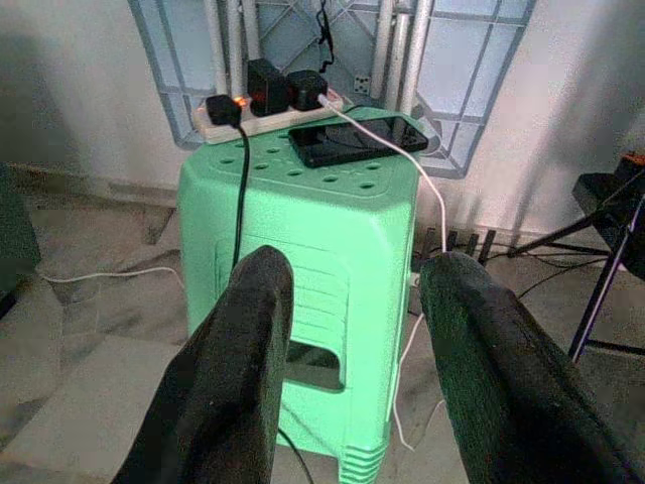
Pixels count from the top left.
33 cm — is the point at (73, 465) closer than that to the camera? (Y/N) N
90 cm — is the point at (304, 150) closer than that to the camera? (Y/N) Y
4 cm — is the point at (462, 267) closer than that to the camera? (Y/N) N
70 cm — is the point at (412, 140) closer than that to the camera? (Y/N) Y
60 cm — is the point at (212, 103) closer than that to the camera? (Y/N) Y
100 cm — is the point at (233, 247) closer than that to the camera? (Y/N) Y
